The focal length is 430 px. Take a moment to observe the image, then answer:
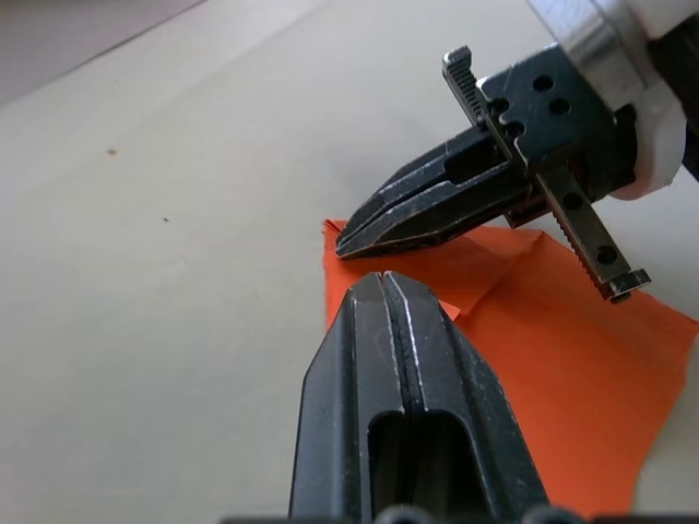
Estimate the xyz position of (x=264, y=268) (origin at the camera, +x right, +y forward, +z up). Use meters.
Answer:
(-0.034, 0.176, -0.003)

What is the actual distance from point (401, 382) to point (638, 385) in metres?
0.143

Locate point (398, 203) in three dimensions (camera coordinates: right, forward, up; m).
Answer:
(0.018, 0.155, 0.021)

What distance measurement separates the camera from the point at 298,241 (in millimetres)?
185

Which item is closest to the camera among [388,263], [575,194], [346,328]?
[346,328]

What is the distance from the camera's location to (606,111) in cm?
13.1

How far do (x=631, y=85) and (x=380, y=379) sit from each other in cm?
12.3

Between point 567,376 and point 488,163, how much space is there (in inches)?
3.29

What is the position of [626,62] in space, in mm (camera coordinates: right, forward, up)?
(79, 120, 56)

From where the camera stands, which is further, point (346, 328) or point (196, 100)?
point (196, 100)

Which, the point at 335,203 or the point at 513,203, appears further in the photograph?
the point at 335,203

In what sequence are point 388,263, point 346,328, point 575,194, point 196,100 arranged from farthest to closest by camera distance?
point 196,100
point 388,263
point 575,194
point 346,328

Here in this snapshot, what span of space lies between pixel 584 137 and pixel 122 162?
0.641 feet

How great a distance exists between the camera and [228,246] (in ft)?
0.595

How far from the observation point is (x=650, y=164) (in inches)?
5.76

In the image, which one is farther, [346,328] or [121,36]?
[121,36]

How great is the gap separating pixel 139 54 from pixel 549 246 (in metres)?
0.256

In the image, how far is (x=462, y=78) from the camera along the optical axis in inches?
7.03

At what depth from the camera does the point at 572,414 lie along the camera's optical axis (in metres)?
0.150

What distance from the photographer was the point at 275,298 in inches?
6.62

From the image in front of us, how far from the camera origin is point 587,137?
0.131 m

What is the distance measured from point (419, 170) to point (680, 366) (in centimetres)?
13.3

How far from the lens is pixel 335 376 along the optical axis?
6.4 centimetres
